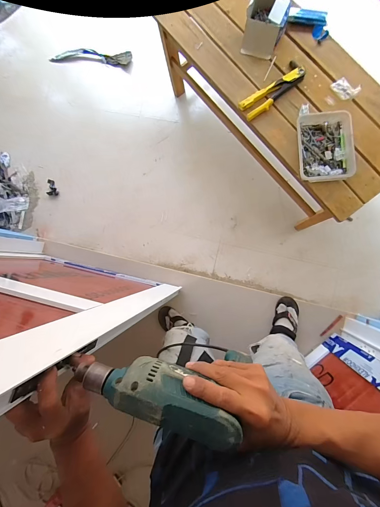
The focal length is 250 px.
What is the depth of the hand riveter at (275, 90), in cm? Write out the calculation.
Endpoints: (246, 116), (304, 69)
Physical span ≈ 26.4 cm
Span in the image = √((304 − 246)² + (116 − 69)²) = 75 px
Distance from the camera = focal length × physical span / span in the image = 250 × 26.4 / 75 = 88.0 cm
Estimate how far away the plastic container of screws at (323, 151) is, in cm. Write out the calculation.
Endpoints: (326, 112), (326, 181)
Physical span ≈ 23.4 cm
Span in the image = 181 − 112 = 69 px
Distance from the camera = focal length × physical span / span in the image = 250 × 23.4 / 69 = 84.8 cm
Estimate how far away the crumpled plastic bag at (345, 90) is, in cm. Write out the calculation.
Endpoints: (338, 79), (355, 97)
Physical span ≈ 8.4 cm
Span in the image = √((355 − 338)² + (97 − 79)²) = 25 px
Distance from the camera = focal length × physical span / span in the image = 250 × 8.4 / 25 = 84.0 cm
